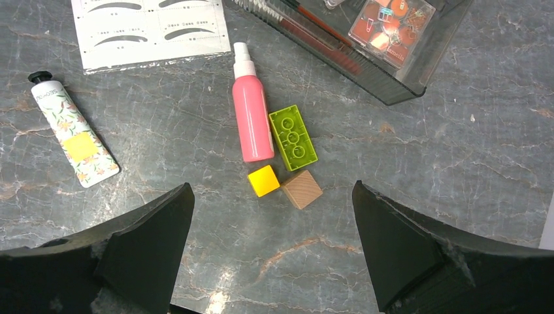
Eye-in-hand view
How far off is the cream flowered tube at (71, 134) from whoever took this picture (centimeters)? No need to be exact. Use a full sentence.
The distance from the camera to the cream flowered tube at (71, 134) is 27 centimeters.
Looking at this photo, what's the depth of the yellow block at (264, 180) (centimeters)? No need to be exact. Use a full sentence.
Measured from the camera, the yellow block at (264, 180) is 29 centimeters away.
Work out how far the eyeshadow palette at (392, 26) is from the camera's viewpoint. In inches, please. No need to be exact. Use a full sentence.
The eyeshadow palette at (392, 26) has a depth from the camera of 11 inches.
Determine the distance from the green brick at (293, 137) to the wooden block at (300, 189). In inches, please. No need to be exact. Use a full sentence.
The distance of the green brick at (293, 137) from the wooden block at (300, 189) is about 2 inches.
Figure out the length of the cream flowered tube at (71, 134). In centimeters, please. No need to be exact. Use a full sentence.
Along its longest axis, the cream flowered tube at (71, 134) measures 12 centimeters.
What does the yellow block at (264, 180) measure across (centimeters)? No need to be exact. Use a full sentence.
Width-wise, the yellow block at (264, 180) comes in at 3 centimeters.
